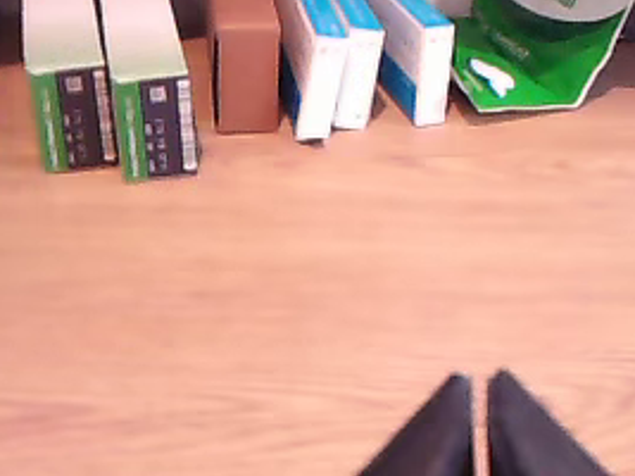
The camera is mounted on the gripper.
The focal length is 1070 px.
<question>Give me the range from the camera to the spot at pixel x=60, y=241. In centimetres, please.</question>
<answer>It's about 44 centimetres away.</answer>
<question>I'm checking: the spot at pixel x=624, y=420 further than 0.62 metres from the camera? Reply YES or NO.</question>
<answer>NO.</answer>
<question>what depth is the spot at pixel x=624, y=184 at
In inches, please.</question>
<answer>The spot at pixel x=624, y=184 sits about 19 inches away.</answer>
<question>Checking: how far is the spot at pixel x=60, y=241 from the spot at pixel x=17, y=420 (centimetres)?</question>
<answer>Best guess: 10 centimetres.</answer>
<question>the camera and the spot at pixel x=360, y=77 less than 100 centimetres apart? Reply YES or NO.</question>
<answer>YES.</answer>
